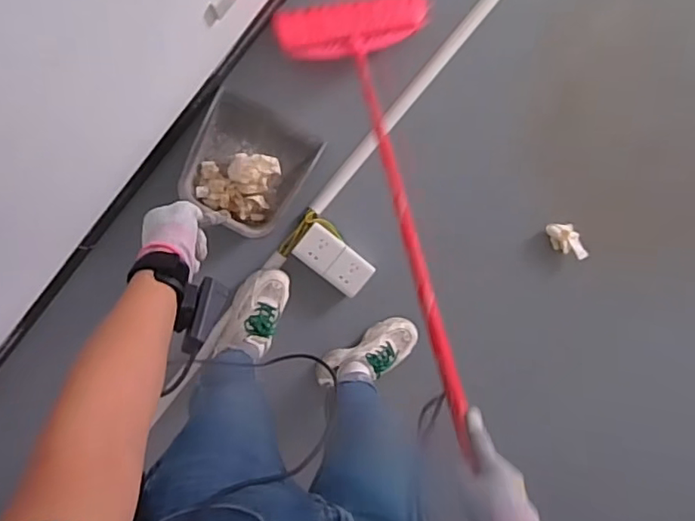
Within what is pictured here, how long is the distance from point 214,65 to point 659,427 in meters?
1.70

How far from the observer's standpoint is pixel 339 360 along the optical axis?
1.30 m

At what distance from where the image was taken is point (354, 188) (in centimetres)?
127.9

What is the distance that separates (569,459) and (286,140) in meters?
1.45

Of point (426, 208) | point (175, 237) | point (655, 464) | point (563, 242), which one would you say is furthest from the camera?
point (655, 464)

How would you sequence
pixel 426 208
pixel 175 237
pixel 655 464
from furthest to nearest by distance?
pixel 655 464, pixel 426 208, pixel 175 237

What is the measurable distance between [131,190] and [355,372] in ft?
2.02

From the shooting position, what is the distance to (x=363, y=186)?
1279mm

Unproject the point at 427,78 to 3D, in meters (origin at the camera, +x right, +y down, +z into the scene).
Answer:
(0.177, -0.402, 1.241)

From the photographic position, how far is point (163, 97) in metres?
1.08

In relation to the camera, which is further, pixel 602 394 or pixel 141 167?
pixel 602 394

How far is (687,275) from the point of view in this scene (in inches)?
68.03

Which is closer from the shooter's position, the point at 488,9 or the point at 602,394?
the point at 488,9

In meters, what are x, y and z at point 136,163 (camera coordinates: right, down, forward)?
(-0.433, -0.199, 1.137)

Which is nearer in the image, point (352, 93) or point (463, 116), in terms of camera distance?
point (352, 93)

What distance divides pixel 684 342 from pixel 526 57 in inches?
41.16

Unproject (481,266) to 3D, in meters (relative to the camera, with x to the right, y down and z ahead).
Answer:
(0.355, 0.015, 1.496)

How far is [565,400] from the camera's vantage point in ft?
6.20

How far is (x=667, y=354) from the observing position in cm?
177.5

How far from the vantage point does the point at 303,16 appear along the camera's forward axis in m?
1.19

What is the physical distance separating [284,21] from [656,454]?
1699mm

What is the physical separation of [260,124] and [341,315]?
1.546 ft

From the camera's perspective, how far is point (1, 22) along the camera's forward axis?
2.619ft
